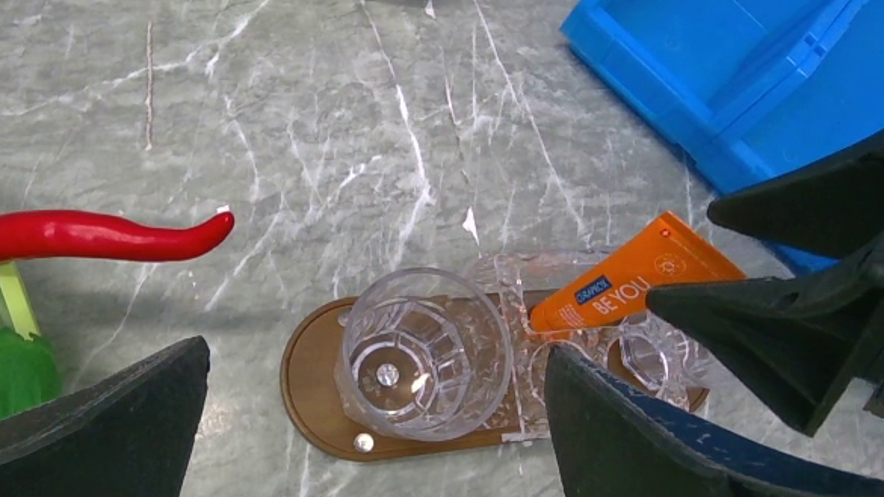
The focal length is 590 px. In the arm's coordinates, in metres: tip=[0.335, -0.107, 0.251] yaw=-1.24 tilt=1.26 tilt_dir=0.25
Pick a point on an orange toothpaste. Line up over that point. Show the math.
Orange toothpaste: at (667, 253)
Where the gripper would land: (290, 446)
Error right in the picture ≈ 0.152 m
Error up in the picture ≈ 0.078 m
Picture right, in the arm's axes = (cos(yaw), sin(yaw)) = (cos(-1.24), sin(-1.24)) = (0.325, -0.946)
Picture up, in the arm's axes = (-sin(yaw), cos(yaw)) = (0.946, 0.325)
Move = error right * picture right + error up * picture up = 0.152 * (0.325, -0.946) + 0.078 * (0.946, 0.325) = (0.123, -0.118) m
Target = tip + move = (0.335, -0.107) + (0.123, -0.118) = (0.458, -0.225) m
Distance to move = sqrt(0.123^2 + (-0.118)^2) = 0.170 m
Lined up to begin with (within 0.02 m)? 0.170 >= 0.02, so no
